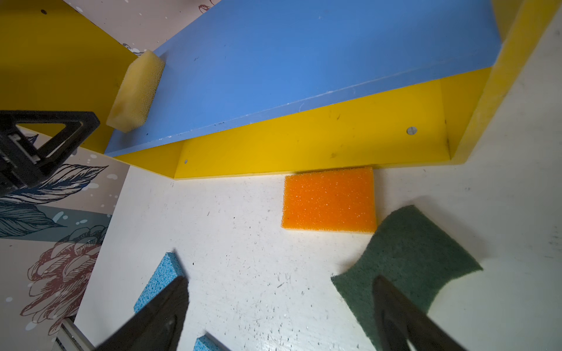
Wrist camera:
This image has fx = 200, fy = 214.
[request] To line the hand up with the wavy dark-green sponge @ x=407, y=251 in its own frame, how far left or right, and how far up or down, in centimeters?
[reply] It's 11.7 centimeters to the right and 5.4 centimeters down in the gripper's frame.
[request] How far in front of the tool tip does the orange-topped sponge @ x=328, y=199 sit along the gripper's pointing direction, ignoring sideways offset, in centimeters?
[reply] About 14.0 centimeters along the axis.
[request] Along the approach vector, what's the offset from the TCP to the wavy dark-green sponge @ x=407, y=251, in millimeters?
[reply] 72 millimeters ahead.
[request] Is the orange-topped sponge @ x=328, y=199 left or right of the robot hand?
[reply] Right, no doubt.
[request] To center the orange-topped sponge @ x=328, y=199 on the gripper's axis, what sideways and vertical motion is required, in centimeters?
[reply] The sideways and vertical offset from the gripper's axis to the orange-topped sponge @ x=328, y=199 is 5.8 centimeters to the right and 4.6 centimeters down.
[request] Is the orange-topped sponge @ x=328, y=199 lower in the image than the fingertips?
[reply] No.
